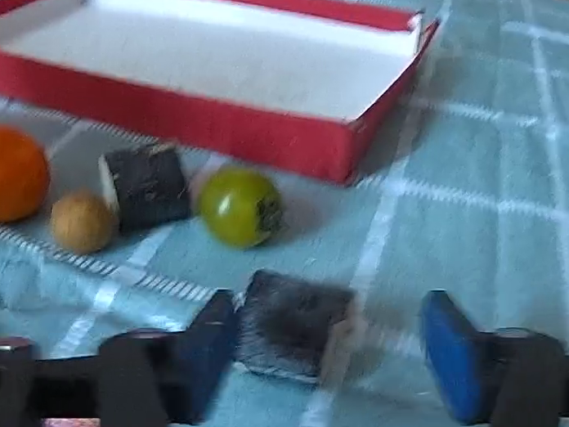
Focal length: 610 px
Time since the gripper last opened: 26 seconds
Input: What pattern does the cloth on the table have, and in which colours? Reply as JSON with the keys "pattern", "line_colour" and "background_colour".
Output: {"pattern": "checked lines", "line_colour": "white", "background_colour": "blue-green"}
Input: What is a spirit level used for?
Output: A spirit level is used to check whether a surface is perfectly horizontal or vertical.
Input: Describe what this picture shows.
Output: A gripper is held over a dark block on a checked blue-green cloth, with a green tomato-like fruit, a small tan ball, another dark block, an orange round object and a shallow red box with a white inside behind it.
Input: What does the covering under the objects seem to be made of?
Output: Woven fabric
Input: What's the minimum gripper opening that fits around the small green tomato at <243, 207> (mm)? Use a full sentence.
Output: The span of the small green tomato at <243, 207> from edge to edge is 35 mm.
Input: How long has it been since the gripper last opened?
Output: It has been 26 seconds since the gripper last opened.
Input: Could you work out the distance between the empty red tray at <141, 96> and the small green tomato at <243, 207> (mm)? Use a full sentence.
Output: The small green tomato at <243, 207> lies at a distance from the empty red tray at <141, 96> of about 103 mm.
